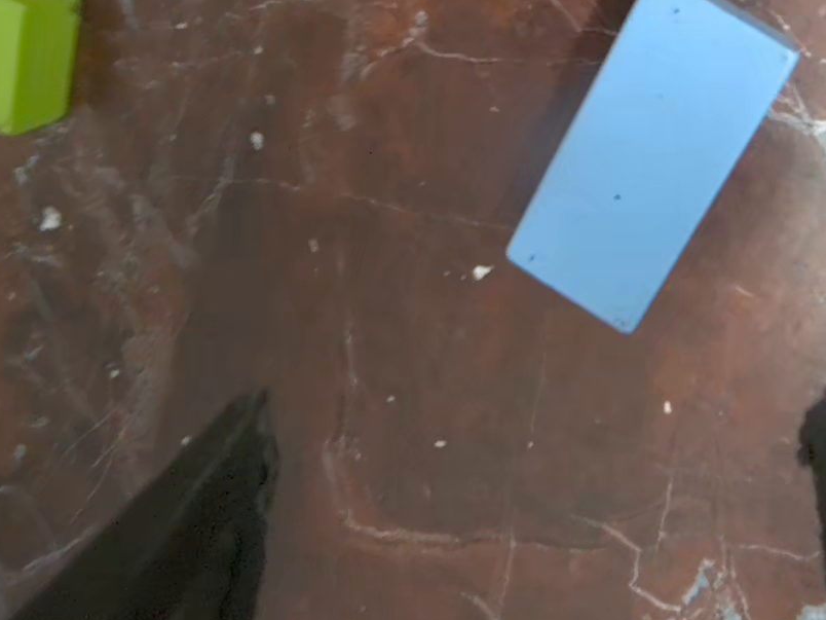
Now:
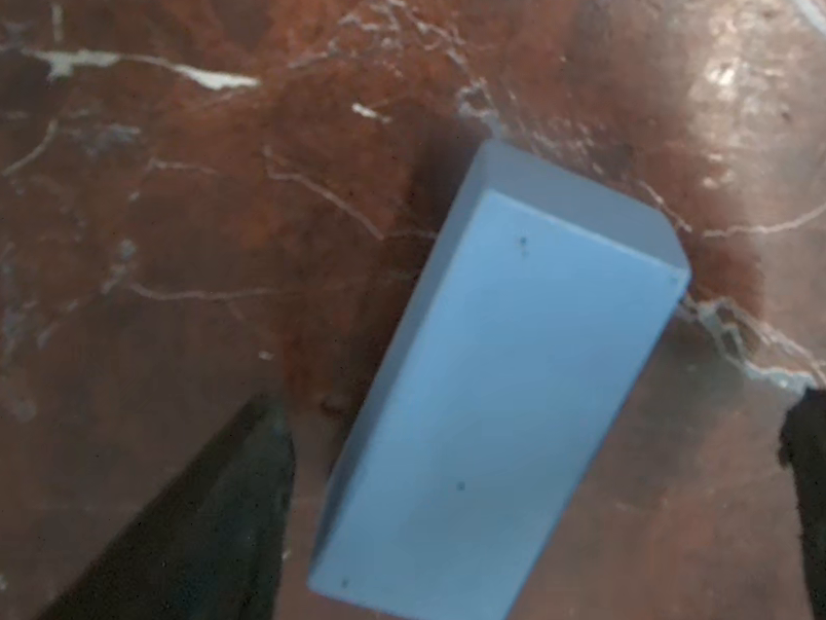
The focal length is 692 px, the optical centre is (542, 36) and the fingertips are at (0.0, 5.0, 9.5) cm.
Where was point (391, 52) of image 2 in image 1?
out of view
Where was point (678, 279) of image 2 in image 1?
[785, 60]
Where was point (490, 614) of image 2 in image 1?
[629, 313]
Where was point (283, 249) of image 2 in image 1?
[514, 30]
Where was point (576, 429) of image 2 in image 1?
[702, 170]
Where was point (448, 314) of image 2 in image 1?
[615, 73]
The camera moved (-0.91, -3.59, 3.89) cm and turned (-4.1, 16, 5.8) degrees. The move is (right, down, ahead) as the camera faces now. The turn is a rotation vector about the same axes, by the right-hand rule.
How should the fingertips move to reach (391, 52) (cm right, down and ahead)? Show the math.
Match in image 1: out of view, so can't triangulate
Estimated depth ≈ 9.0 cm
Right of the camera = (x − centre x) × depth / focal length = (391 − 542) × 9.0 / 692 = -2.0 cm
Down from the camera = (y − centre y) × depth / focal length = (52 − 36) × 9.0 / 692 = 0.2 cm
From the fingertips = (right, down, depth) − fingertips = (-2.0, 0.2, 9.0) − (0.0, 5.0, 9.5) = (-2.0, -4.8, -0.5) cm
Would the fingertips close on that exact spot? no
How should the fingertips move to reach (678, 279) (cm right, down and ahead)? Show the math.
Match in image 1: (785, 60)
Lens distortion: small
Corrected for the turn = (785, 60) rotated by (4.1, -16, -5.8) degrees = (582, -4)
Parallax in y = -4 − 279 = -283 px
Pixels from centre = -4 − 36 = -40 px
Depth = (focal length × move down − pixels from centre × move ahead) / parallax = (692 × (-3.59) − (-40) × 3.89) / (-283) = (-2484.28 − (-155.6)) / (-283) = -2328.68 / (-283) = 8.2 cm
Right of the camera ≈ 1.6 cm
Down from the camera ≈ 2.7 cm
From the fingertips = (right, down, depth) − fingertips = (1.6, 2.7, 8.2) − (0.0, 5.0, 9.5) = (1.6, -2.3, -1.3) cm
Would the fingertips close on that exact spot? no
